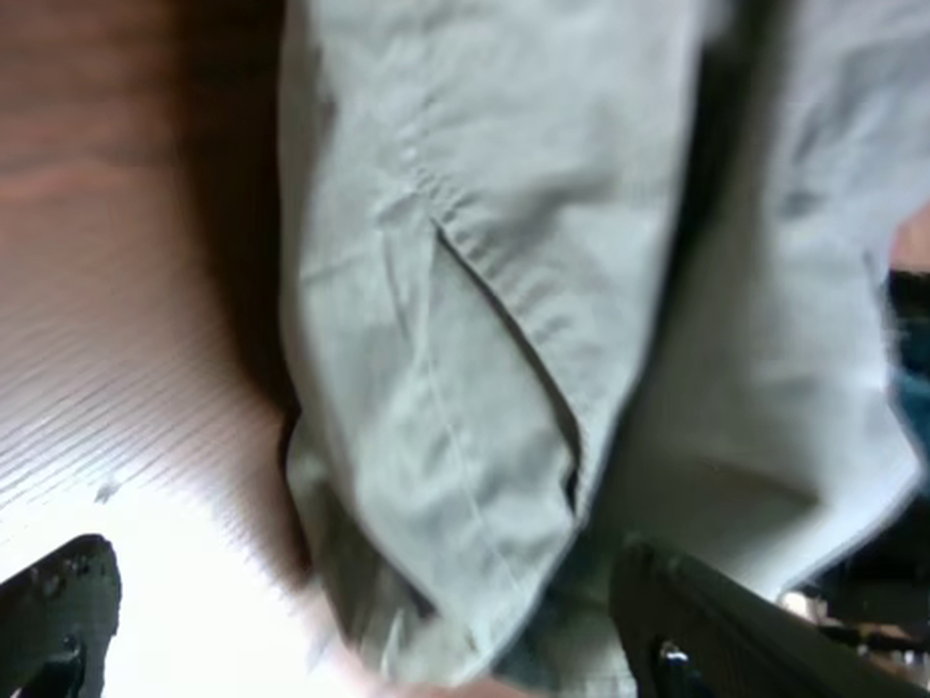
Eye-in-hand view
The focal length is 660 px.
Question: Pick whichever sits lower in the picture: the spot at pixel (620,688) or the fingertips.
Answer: the spot at pixel (620,688)

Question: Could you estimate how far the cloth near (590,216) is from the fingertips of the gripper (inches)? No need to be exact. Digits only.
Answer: 7

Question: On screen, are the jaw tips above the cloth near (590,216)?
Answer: no

